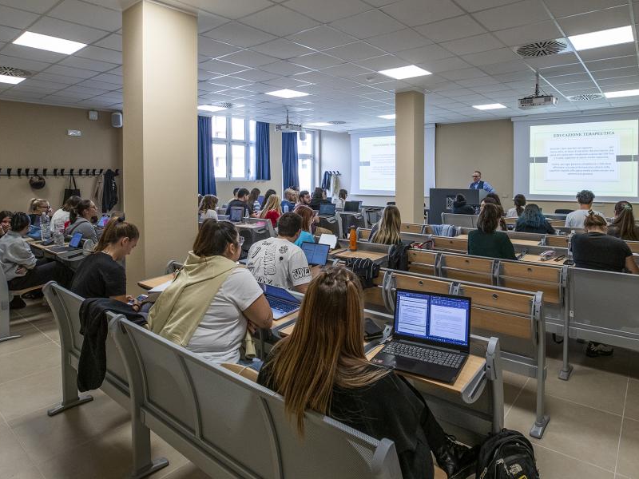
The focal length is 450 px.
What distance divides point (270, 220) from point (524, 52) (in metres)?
4.16

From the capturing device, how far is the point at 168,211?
4090 mm

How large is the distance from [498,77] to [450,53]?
1.60m

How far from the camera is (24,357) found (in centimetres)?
382

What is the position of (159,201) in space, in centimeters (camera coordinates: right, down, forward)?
(-139, -33, 400)

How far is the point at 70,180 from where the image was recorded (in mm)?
9114

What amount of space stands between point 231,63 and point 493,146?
763 centimetres

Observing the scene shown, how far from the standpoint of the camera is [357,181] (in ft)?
46.6

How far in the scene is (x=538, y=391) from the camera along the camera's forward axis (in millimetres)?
2597

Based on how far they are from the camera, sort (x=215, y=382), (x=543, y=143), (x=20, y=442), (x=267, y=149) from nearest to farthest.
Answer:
(x=215, y=382) → (x=20, y=442) → (x=543, y=143) → (x=267, y=149)

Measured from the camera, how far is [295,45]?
516 cm

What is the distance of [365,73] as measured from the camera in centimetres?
643

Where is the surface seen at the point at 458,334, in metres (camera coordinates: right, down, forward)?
(0.62, 0.42, 1.99)

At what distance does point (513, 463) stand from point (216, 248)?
1.55 meters

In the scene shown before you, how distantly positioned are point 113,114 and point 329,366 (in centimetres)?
957

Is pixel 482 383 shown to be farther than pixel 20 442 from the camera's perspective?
No

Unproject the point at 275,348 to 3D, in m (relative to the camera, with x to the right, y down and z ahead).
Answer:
(-0.14, 0.35, 1.48)

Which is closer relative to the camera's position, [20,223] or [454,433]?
[454,433]

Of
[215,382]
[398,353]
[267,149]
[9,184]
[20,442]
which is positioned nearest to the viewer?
[215,382]

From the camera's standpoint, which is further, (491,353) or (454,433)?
(454,433)

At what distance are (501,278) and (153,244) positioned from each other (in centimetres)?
289

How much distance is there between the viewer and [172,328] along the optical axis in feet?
6.73

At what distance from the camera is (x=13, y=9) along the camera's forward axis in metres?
4.07
